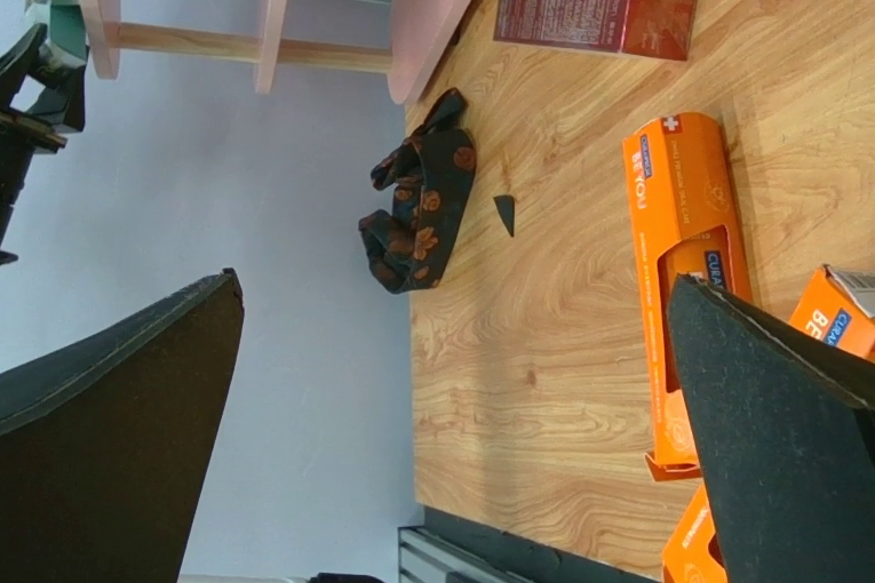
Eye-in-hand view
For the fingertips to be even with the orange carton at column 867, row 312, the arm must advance 0.039 metres.
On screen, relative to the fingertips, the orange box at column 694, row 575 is lower.
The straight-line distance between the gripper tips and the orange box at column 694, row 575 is 0.225 metres.
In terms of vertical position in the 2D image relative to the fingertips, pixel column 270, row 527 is further down.
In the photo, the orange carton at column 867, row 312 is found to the right of the gripper.
